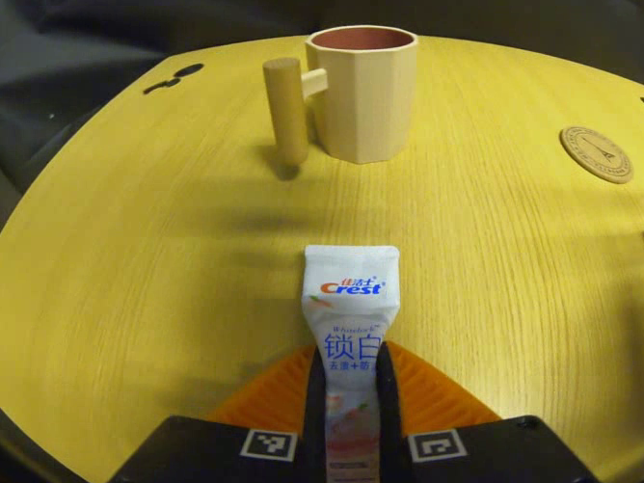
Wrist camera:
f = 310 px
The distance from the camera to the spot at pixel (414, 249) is 7 in.
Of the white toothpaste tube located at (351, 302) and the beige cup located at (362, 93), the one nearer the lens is the white toothpaste tube.
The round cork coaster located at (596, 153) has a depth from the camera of 8 in.
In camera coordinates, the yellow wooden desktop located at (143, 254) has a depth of 8 in.
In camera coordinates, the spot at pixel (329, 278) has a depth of 6 in.
